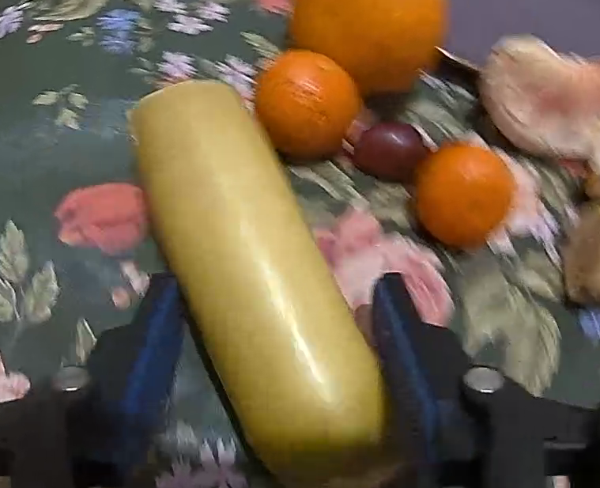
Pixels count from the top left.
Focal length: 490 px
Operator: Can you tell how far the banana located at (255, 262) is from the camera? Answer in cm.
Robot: Roughly 11.0 centimetres.
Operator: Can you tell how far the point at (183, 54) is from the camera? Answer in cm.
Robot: Roughly 17.1 centimetres.
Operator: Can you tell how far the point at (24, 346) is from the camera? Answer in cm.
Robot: Roughly 11.7 centimetres.
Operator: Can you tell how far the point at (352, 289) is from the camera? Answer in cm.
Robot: Roughly 14.1 centimetres.
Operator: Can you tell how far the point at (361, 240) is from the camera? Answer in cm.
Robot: Roughly 15.0 centimetres.
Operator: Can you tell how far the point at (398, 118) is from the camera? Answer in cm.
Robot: Roughly 18.7 centimetres.
